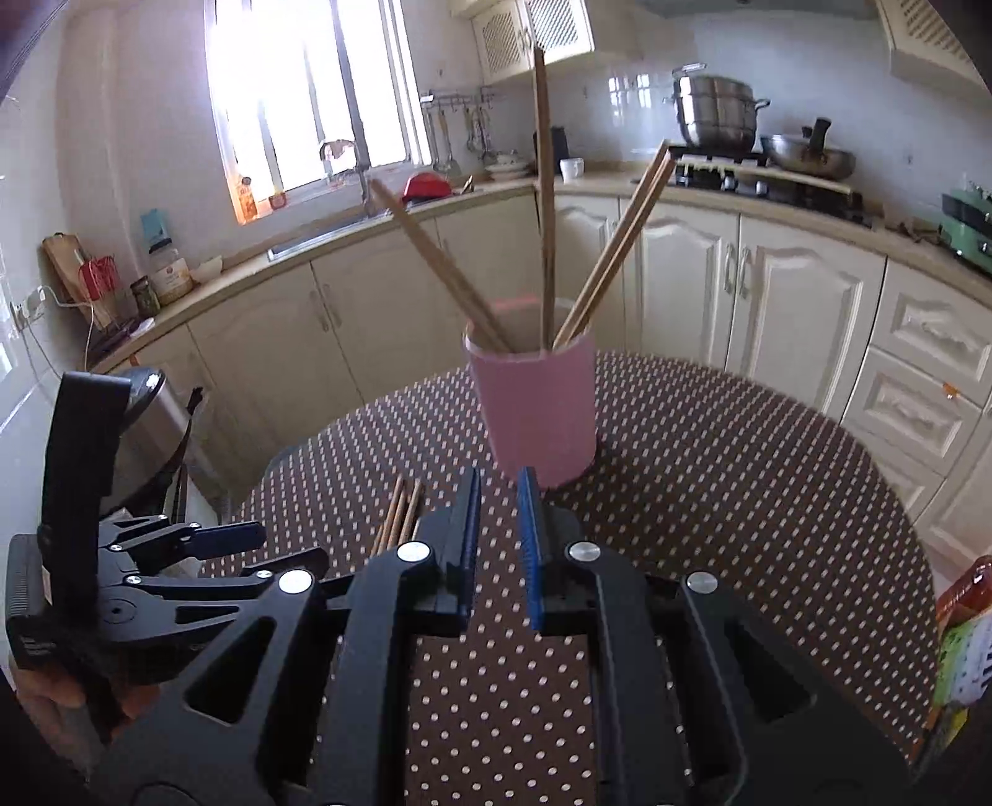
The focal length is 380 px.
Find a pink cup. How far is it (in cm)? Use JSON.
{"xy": [535, 398], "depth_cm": 22.1}
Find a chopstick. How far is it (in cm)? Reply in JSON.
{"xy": [463, 292], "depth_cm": 24.7}
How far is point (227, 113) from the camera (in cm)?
101.9
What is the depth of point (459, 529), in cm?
9.1
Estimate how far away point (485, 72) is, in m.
1.483
